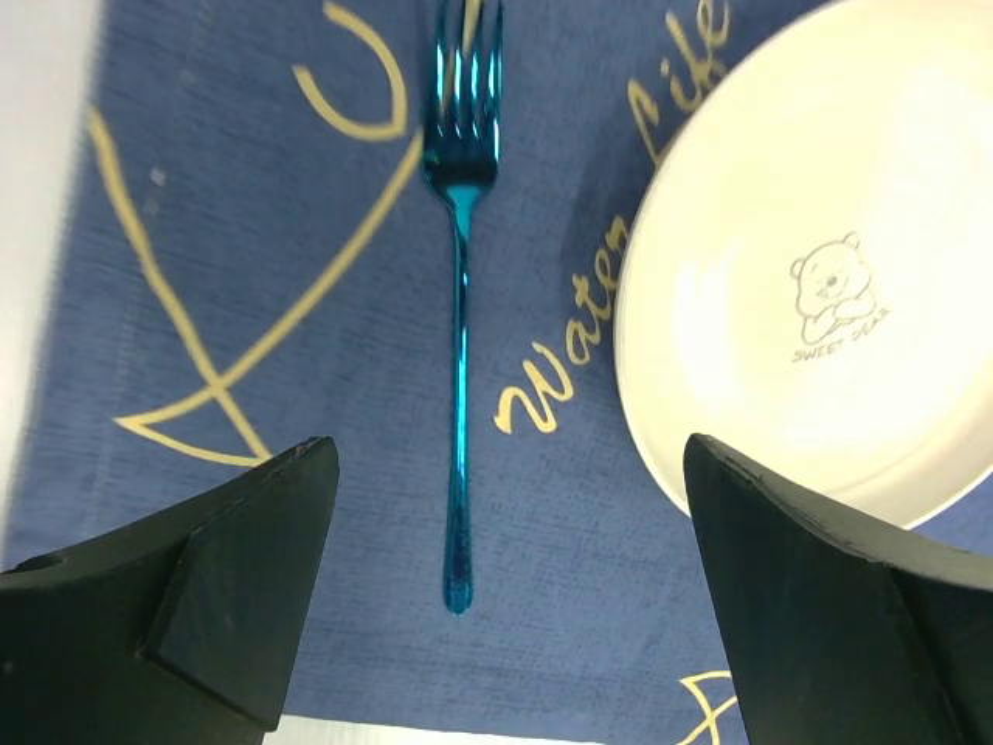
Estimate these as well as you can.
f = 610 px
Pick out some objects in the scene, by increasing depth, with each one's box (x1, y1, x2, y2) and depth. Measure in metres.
teal metal fork: [422, 0, 503, 615], 0.183 m
blue placemat: [6, 0, 816, 745], 0.184 m
white plate: [616, 0, 993, 526], 0.224 m

